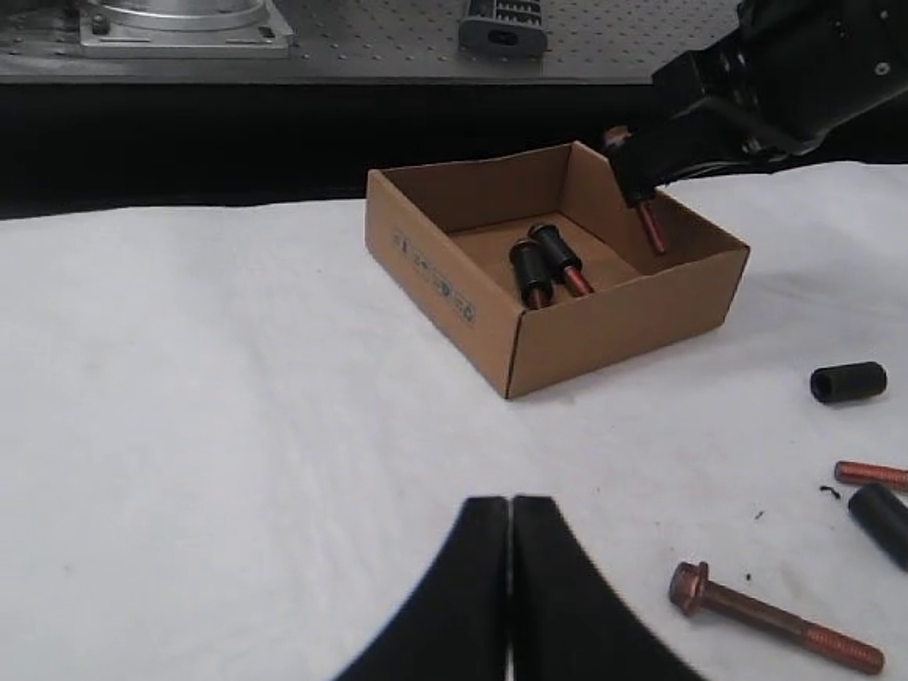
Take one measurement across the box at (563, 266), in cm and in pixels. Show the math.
Physical size ≈ 17.4 cm
Edge pixels: (404, 289), (742, 242)
Apparent size = √((742 − 404)² + (289 − 242)²) = 341 px
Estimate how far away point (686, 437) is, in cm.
34.5
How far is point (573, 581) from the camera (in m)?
0.089
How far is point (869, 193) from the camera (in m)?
0.607
